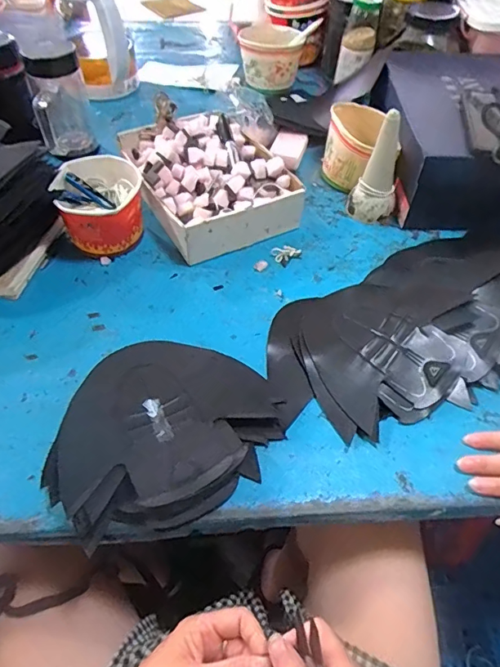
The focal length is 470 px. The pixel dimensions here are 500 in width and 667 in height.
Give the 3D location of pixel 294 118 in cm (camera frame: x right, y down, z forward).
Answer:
(8.3, -39.9, 87.1)

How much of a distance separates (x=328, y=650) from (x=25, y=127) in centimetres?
68.3

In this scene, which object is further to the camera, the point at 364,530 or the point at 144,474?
the point at 364,530

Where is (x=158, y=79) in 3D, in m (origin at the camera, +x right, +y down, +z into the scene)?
(-0.187, -0.517, 0.956)

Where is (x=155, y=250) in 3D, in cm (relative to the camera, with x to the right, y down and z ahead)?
(-12.8, -11.3, 63.9)

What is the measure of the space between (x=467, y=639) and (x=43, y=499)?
0.683 meters

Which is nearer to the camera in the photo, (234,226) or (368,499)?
(368,499)

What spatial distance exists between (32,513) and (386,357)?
376 millimetres

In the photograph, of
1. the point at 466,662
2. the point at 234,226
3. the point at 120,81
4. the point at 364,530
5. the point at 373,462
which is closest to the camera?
the point at 373,462

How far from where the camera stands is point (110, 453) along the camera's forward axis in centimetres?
41.5

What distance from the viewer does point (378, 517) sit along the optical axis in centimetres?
43.3

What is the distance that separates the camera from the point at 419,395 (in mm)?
486

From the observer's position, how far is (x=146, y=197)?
66.7 centimetres

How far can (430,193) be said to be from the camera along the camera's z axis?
621 mm

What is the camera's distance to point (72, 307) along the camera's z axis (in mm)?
570

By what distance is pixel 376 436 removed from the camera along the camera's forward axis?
1.528 feet

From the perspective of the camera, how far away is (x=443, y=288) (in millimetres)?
540

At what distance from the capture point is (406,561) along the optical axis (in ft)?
1.608

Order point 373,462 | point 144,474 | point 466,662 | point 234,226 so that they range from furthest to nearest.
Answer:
point 466,662, point 234,226, point 373,462, point 144,474

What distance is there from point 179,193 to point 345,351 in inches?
12.61

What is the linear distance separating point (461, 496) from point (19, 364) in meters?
0.467

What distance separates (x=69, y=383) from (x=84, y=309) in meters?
0.106

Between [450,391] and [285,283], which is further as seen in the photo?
[285,283]
